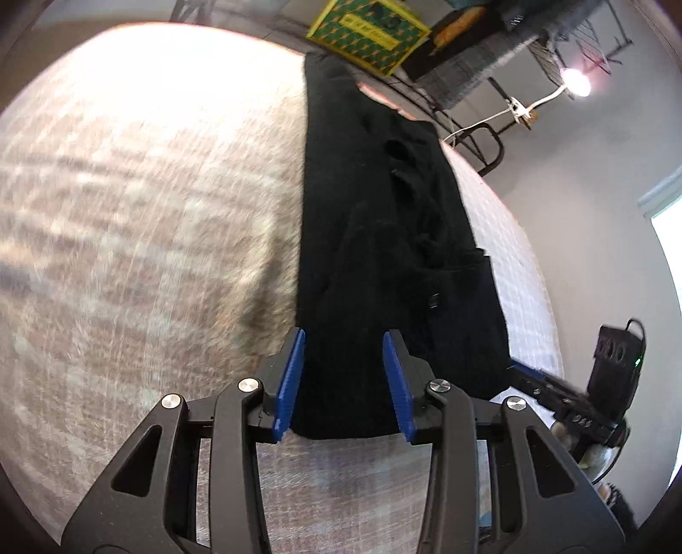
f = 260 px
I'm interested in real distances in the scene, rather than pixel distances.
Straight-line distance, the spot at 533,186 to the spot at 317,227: 171.3 cm.
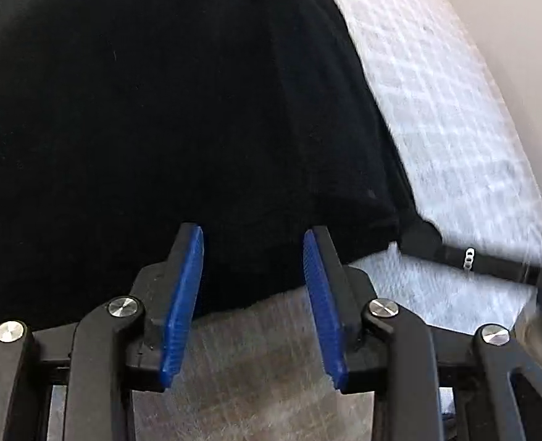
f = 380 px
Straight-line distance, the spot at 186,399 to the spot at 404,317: 12.3 cm.
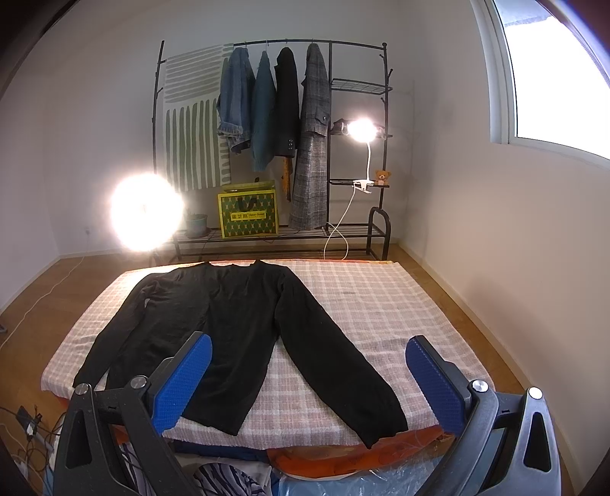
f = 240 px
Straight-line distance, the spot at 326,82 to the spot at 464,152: 82.4 cm.
